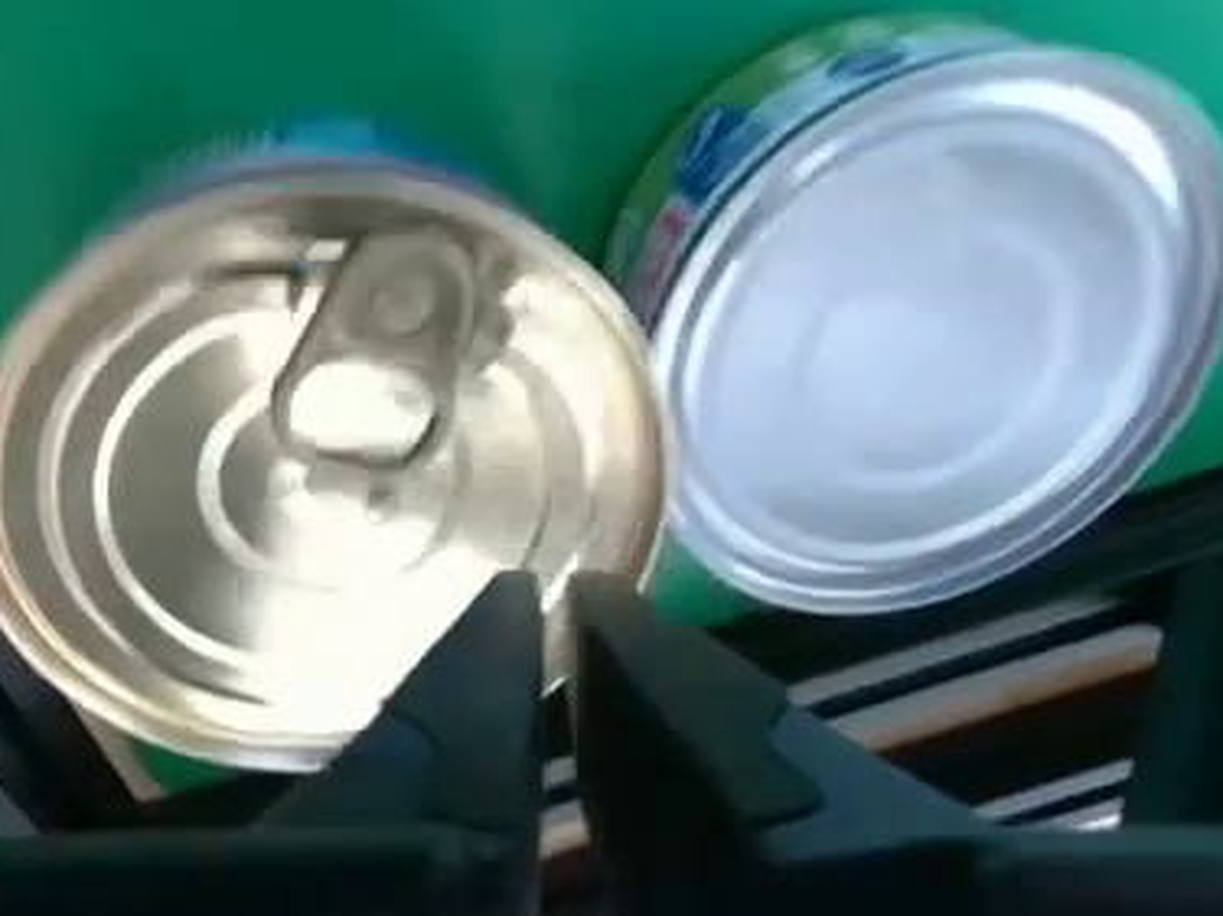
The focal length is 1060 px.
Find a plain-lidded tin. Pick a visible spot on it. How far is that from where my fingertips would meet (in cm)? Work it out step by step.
Where the fingertips would meet: pixel (566, 614), depth ≈ 10.9 cm
Plain-lidded tin: pixel (927, 249), depth ≈ 14.3 cm
Ahead = object depth − fingertip depth = 14.3 − 10.9 = 3.4 cm
Right of the fingertips ≈ 5.2 cm
Down from the fingertips ≈ -4.4 cm
Distance = √(ahead² + right² + down²) = √(3.4² + 5.2² + (-4.4)²) = 7.6 cm
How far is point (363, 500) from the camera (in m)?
0.139
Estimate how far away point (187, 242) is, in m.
0.119
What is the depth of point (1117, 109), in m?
0.134
